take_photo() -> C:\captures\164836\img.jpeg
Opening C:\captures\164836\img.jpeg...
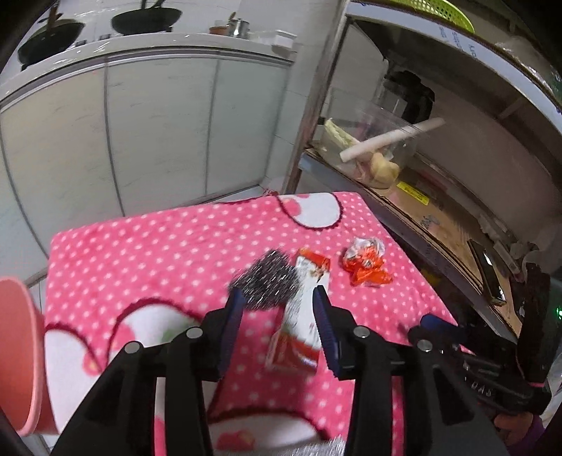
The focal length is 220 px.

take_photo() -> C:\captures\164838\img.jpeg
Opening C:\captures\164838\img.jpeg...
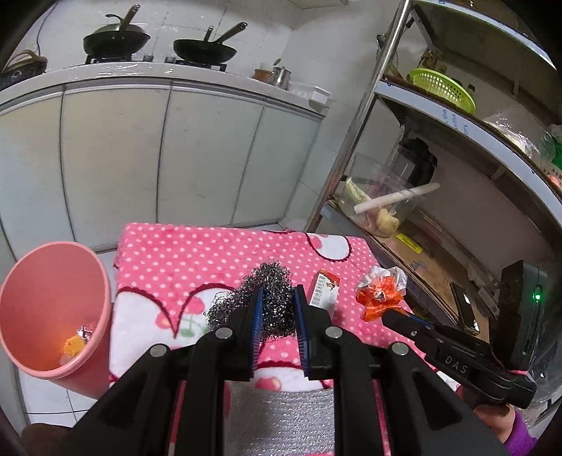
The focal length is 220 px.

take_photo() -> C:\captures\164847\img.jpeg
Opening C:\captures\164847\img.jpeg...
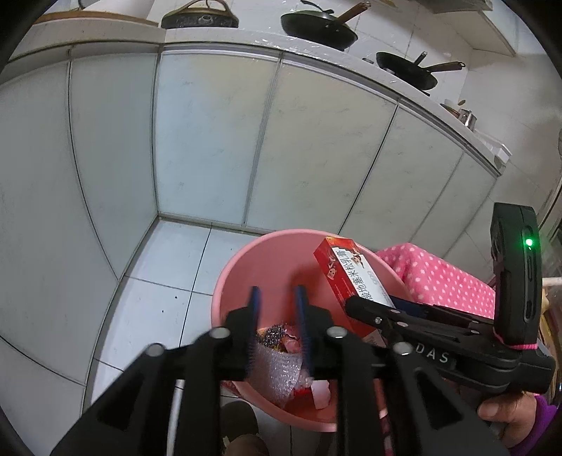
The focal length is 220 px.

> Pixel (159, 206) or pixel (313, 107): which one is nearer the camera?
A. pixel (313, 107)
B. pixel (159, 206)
A
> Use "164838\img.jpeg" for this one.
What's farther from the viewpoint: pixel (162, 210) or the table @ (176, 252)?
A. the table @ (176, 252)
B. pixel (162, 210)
B
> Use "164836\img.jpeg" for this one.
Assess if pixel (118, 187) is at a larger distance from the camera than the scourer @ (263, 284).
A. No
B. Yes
B
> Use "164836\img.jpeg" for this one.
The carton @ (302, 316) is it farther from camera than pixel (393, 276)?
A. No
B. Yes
A
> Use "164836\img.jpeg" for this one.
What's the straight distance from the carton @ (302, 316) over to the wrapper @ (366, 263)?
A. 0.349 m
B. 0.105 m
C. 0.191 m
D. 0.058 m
B
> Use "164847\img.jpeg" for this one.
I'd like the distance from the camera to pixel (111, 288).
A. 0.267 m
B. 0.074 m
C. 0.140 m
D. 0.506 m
D
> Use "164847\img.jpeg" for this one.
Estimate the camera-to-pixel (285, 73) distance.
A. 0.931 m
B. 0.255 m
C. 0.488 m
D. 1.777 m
C
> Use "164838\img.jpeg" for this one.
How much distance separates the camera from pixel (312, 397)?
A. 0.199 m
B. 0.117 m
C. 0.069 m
A
